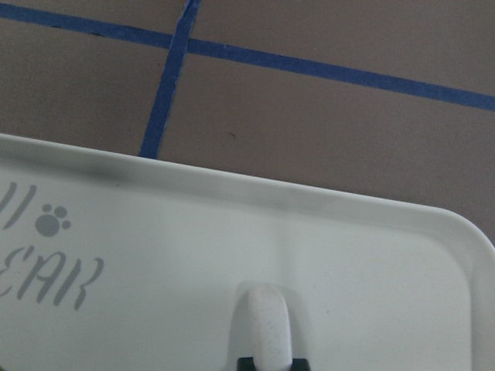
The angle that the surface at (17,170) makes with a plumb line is 78°.
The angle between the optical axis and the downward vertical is 18°.
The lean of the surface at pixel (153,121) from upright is 90°.
